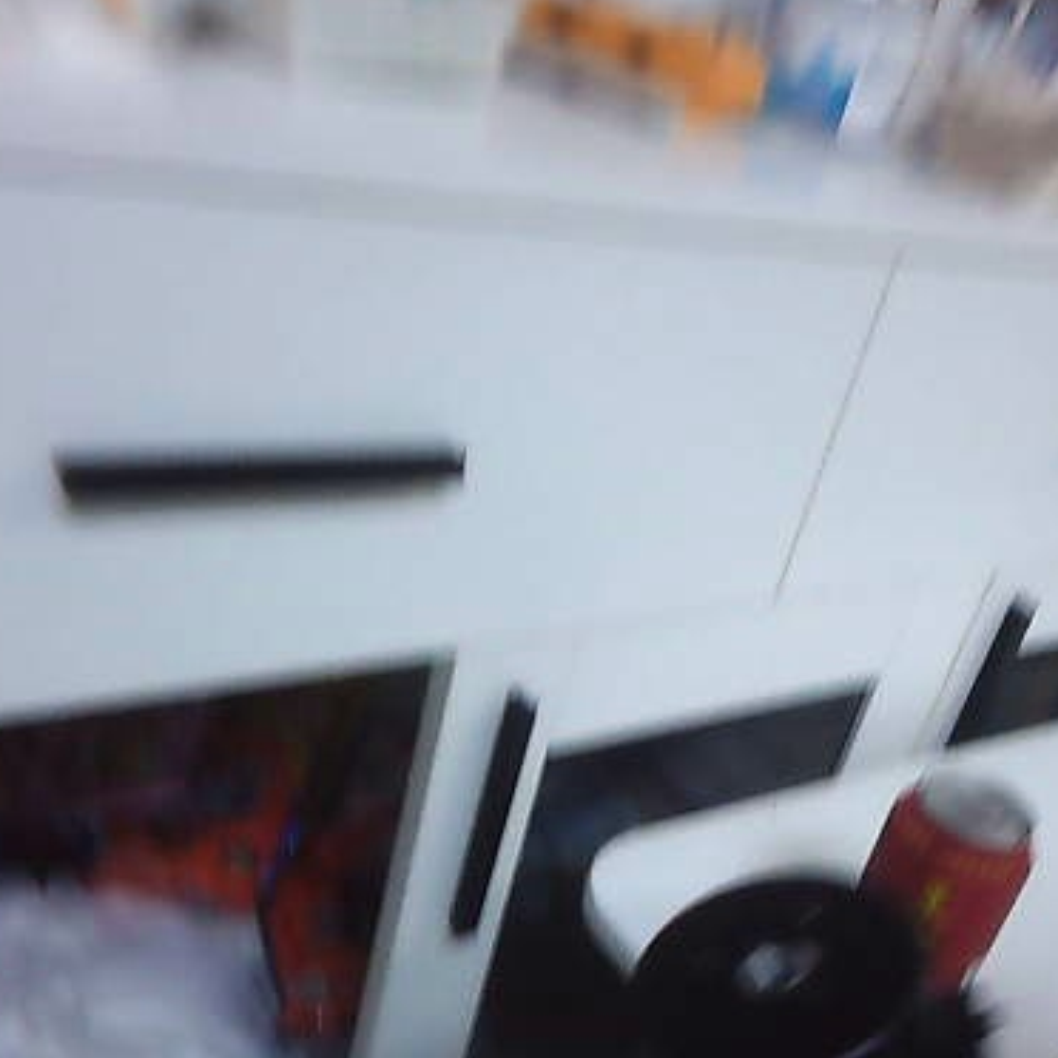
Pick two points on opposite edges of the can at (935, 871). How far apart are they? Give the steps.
True span ≈ 6.2 cm
Opposite edges: (877, 842), (1010, 908)
Span in pixels = sqrt((1010 - 877)^2 + (908 - 842)^2) = 148 px
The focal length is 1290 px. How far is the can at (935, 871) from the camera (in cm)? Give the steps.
Depth = focal length * true span / span in pixels = 1290 * 6.2 / 148 = 54.0 cm
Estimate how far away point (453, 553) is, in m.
0.545
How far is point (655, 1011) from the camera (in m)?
0.262
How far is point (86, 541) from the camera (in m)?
0.445
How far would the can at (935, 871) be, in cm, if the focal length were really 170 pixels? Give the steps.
Depth = focal length * true span / span in pixels = 170 * 6.2 / 148 = 7.1 cm
